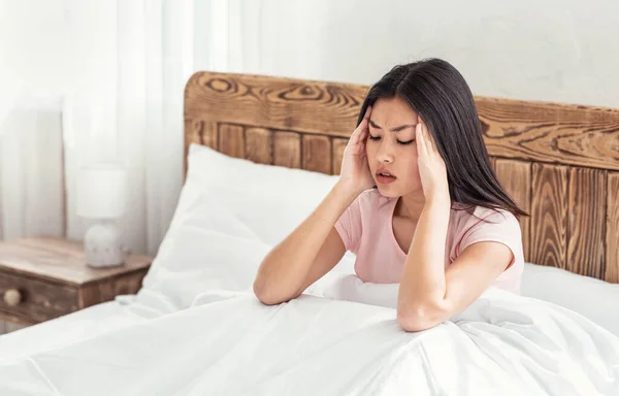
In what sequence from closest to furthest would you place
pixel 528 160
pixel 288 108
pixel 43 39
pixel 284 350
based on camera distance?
pixel 284 350 < pixel 528 160 < pixel 288 108 < pixel 43 39

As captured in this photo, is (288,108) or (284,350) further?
(288,108)

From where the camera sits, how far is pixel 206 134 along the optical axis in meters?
2.79

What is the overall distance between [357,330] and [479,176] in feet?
1.33

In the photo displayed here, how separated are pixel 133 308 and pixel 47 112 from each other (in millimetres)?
1041

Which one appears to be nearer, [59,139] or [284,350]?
[284,350]

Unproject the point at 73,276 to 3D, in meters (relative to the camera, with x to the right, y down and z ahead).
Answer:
(-0.69, 0.23, 2.67)

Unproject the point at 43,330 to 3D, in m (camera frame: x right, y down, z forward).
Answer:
(-0.67, 0.34, 2.31)

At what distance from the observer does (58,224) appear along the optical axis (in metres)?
3.28

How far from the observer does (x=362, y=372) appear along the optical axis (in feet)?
4.91

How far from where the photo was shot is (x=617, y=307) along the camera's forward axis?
6.33 ft

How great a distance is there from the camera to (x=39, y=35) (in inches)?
123

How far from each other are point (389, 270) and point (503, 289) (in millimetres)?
239

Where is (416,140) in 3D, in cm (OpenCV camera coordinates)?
(20, -11, 172)

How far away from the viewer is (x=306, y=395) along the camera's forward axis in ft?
4.98

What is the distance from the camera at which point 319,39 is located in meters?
2.70

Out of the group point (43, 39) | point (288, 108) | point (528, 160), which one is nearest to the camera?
point (528, 160)

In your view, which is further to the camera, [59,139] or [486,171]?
[59,139]

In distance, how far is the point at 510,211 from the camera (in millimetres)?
1786

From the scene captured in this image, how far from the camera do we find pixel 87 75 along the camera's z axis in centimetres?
306

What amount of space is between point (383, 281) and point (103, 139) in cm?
152

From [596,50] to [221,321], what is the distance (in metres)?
1.14

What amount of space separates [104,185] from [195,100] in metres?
0.38
